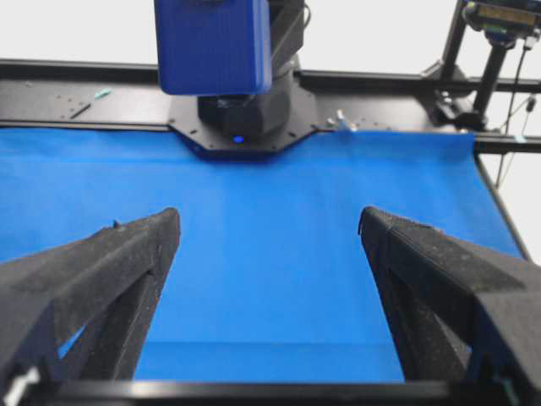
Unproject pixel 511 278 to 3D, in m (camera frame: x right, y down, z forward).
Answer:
(0.046, 0.014, 0.098)

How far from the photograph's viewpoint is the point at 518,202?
661mm

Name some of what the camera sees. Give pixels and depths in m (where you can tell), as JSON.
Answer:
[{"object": "block", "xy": [213, 46]}, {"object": "black frame rail", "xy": [85, 101], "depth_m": 0.789}]

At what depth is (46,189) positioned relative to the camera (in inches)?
24.81

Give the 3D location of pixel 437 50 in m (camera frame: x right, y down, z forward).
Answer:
(0.333, -0.283, 1.017)

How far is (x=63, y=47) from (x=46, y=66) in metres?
0.11

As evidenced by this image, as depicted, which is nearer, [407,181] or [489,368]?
[489,368]

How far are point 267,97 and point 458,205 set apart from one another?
0.27 metres

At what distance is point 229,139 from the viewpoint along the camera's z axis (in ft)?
2.25

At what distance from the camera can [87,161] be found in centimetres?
67.4

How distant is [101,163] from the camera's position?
673 mm

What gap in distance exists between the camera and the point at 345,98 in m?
0.83

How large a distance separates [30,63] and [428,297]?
2.818ft

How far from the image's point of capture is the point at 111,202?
618 mm

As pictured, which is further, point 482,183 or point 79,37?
point 79,37

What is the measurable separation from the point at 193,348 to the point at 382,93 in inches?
21.51

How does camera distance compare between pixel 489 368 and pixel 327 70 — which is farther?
pixel 327 70

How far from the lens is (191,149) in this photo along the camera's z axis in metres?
0.70
